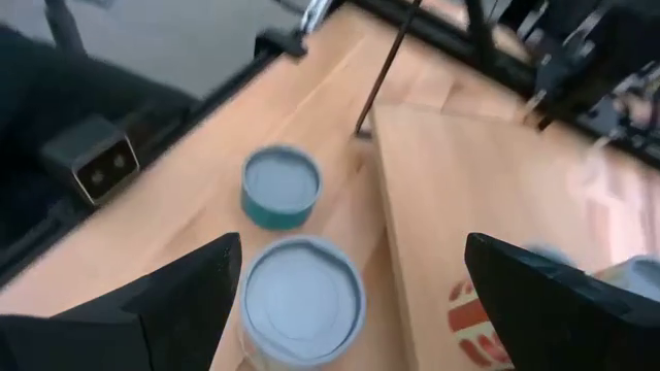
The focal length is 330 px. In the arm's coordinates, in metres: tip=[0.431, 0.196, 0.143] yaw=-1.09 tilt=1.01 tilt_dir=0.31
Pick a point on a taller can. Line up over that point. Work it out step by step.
Taller can: pixel (300, 294)
Spot straight below the gripper: (311, 307)
Error right in the picture ≈ -0.006 m
Error up in the picture ≈ 0.006 m
Picture right, in the arm's axes = (cos(yaw), sin(yaw)) = (cos(-1.09), sin(-1.09)) = (0.462, -0.887)
Picture up, in the arm's axes = (-sin(yaw), cos(yaw)) = (0.887, 0.462)
Move = error right * picture right + error up * picture up = -0.006 * (0.462, -0.887) + 0.006 * (0.887, 0.462) = (0.003, 0.008) m
Goal = tip + move = (0.431, 0.196) + (0.003, 0.008) = (0.434, 0.204) m
Length of the move = sqrt(0.003^2 + 0.008^2) = 0.009 m
Lined up to begin with (within 0.02 m)? 0.009 < 0.02, so yes
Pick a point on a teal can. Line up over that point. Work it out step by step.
Teal can: pixel (281, 186)
Spot straight below the gripper: (311, 307)
Error right in the picture ≈ -0.017 m
Error up in the picture ≈ 0.105 m
Picture right, in the arm's axes = (cos(yaw), sin(yaw)) = (cos(-1.09), sin(-1.09)) = (0.462, -0.887)
Picture up, in the arm's axes = (-sin(yaw), cos(yaw)) = (0.887, 0.462)
Move = error right * picture right + error up * picture up = -0.017 * (0.462, -0.887) + 0.105 * (0.887, 0.462) = (0.085, 0.064) m
Goal = tip + move = (0.431, 0.196) + (0.085, 0.064) = (0.516, 0.260) m
Length of the move = sqrt(0.085^2 + 0.064^2) = 0.106 m
Lined up to begin with (within 0.02 m)? 0.106 >= 0.02, so no
